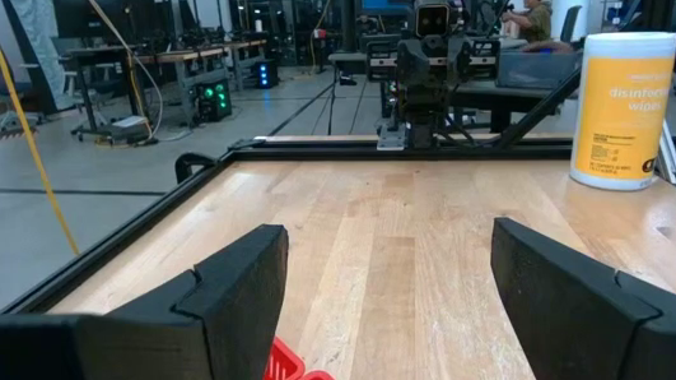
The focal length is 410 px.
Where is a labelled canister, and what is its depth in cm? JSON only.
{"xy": [626, 111], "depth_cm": 54.5}
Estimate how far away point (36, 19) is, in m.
4.467
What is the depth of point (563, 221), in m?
0.504
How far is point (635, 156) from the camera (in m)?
0.559
